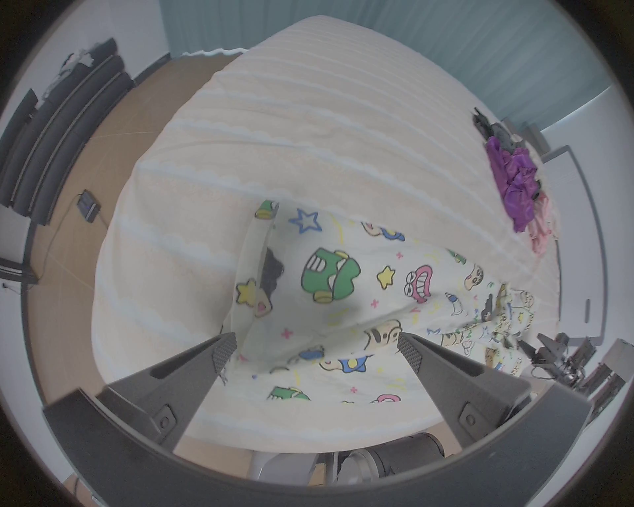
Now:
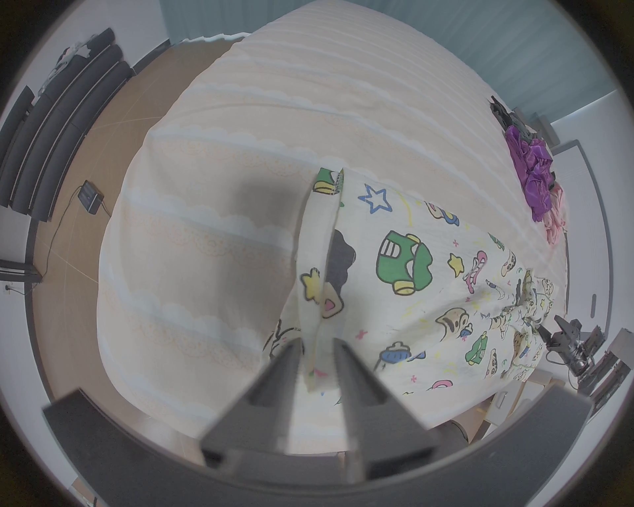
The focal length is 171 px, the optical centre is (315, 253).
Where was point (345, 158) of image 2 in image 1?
[291, 189]
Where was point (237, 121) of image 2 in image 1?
[203, 158]
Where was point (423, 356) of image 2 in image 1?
[362, 369]
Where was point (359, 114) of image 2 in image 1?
[312, 143]
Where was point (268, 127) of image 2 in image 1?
[227, 163]
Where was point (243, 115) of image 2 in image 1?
[208, 152]
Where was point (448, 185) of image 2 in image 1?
[401, 205]
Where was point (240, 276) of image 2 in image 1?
[198, 290]
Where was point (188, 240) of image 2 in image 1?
[162, 261]
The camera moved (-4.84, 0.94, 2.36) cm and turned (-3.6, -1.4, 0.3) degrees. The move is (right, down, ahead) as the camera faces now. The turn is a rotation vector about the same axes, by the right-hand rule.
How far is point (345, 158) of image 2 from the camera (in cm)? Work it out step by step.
Same point in image 1: (291, 189)
Lens distortion: too large to triangulate
Estimated depth ~ 14.2 cm
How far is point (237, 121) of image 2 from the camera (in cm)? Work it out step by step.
Same point in image 1: (203, 158)
Lens distortion: too large to triangulate
Estimated depth ~ 12.8 cm
